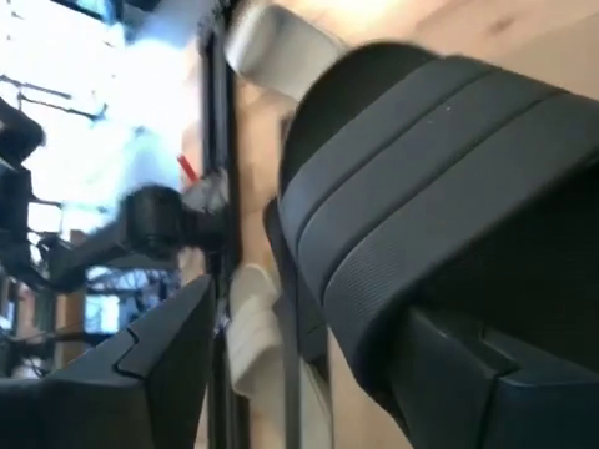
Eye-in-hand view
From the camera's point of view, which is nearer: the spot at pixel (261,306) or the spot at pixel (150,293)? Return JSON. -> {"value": "spot at pixel (261,306)"}
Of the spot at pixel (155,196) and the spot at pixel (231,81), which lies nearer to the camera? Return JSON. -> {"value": "spot at pixel (155,196)"}
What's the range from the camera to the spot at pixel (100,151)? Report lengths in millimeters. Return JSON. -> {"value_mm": 3503}
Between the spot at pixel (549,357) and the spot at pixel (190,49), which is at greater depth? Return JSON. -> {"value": "spot at pixel (190,49)"}
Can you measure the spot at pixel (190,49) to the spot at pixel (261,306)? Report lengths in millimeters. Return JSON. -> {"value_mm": 552}
